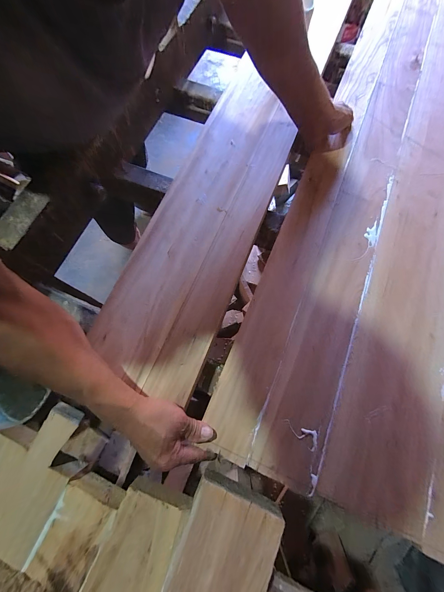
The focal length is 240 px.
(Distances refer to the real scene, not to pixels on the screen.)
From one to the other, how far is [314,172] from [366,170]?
11.9 centimetres

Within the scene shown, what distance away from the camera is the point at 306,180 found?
1.575 feet

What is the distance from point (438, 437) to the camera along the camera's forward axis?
0.35m

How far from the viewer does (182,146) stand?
4.825ft

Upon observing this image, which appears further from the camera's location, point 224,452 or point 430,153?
point 430,153

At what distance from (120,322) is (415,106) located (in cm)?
81.4

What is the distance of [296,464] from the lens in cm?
34.1

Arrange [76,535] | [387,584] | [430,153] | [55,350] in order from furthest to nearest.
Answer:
1. [387,584]
2. [430,153]
3. [76,535]
4. [55,350]

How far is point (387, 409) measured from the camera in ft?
1.18

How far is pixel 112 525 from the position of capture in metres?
0.32

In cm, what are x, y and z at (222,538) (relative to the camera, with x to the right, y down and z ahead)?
(0.1, 31.8, 31.6)

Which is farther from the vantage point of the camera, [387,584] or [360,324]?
[387,584]

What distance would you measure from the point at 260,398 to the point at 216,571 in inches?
8.39

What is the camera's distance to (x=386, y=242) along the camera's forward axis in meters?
0.45

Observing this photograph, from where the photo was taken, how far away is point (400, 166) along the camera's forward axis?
50.5cm

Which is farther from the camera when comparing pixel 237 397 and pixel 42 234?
pixel 42 234

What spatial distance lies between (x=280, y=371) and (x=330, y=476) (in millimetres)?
150

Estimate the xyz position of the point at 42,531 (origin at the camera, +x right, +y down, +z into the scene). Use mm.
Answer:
(-239, 314, 321)

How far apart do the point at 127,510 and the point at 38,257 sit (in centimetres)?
43.9

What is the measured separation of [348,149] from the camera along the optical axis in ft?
1.70

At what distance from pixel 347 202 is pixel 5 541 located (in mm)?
755

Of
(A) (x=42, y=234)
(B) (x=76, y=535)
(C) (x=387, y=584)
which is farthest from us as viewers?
(C) (x=387, y=584)

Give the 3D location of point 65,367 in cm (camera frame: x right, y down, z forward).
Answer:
(-18.6, 8.6, 28.7)
